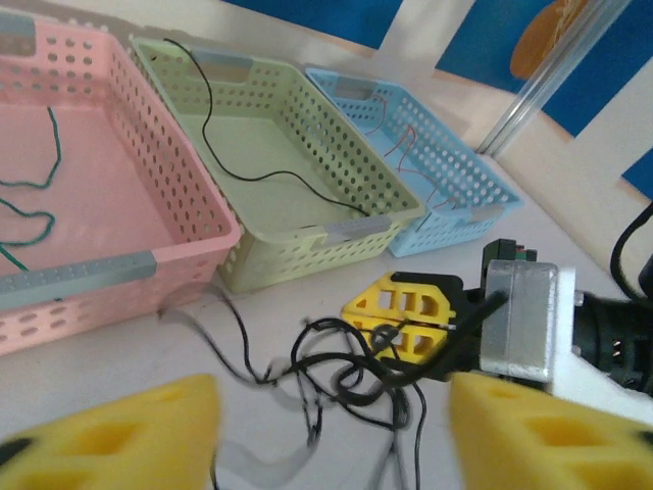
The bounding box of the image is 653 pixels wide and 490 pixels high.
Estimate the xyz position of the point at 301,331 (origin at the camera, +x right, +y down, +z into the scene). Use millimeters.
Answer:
(-22, 75, 347)

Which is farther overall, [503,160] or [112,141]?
[503,160]

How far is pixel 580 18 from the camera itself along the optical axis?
72.0 centimetres

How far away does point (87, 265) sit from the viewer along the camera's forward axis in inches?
8.33

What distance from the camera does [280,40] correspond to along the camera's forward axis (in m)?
0.527

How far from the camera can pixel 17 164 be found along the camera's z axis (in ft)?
1.108

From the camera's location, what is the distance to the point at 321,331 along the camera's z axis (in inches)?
13.67

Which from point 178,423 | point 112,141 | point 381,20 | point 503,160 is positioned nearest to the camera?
point 178,423

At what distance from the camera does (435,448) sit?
32.1 cm

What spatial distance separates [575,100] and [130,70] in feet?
2.535

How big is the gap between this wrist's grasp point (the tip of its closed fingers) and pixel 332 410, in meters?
0.233

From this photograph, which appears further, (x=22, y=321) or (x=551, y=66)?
(x=551, y=66)

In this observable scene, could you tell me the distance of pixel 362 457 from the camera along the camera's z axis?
29.1cm

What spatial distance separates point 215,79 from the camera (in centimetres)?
48.3

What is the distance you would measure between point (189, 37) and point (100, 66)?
4.76 inches

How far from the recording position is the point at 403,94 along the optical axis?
659 millimetres

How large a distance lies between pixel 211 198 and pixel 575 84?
2.538 feet

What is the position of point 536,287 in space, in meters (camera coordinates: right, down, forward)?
(0.075, 0.015, 0.144)

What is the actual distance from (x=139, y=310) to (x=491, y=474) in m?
0.269

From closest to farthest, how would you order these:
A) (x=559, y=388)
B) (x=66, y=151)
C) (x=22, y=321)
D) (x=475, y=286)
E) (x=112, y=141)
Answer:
(x=559, y=388) → (x=22, y=321) → (x=66, y=151) → (x=112, y=141) → (x=475, y=286)

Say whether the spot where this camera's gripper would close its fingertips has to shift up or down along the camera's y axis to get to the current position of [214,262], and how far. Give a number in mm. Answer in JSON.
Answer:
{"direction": "up", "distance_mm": 22}

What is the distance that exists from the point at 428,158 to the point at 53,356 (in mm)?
553

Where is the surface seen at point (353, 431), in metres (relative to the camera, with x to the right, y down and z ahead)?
(0.020, 0.141, 0.302)

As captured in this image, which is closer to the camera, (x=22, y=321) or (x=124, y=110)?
(x=22, y=321)

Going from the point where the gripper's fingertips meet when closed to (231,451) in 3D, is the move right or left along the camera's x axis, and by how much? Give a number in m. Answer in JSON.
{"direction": "left", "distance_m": 0.064}

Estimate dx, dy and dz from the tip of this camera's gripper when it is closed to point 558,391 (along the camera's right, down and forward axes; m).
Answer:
(0.076, 0.015, 0.040)

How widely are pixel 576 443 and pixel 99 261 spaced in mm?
226
